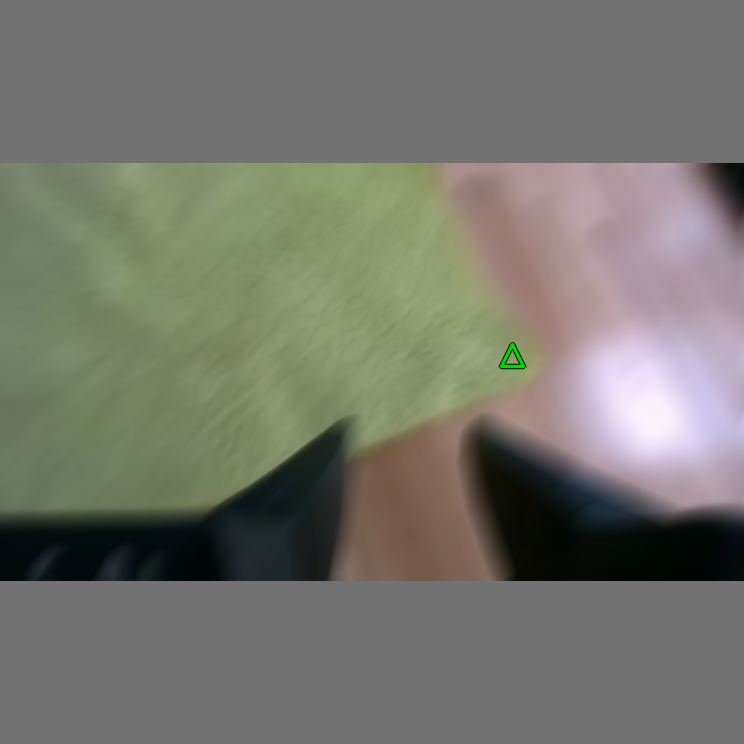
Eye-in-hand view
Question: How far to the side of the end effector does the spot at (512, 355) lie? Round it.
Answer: For the spot at (512, 355): 6cm to the right.

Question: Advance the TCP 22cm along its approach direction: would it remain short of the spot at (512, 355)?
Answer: no

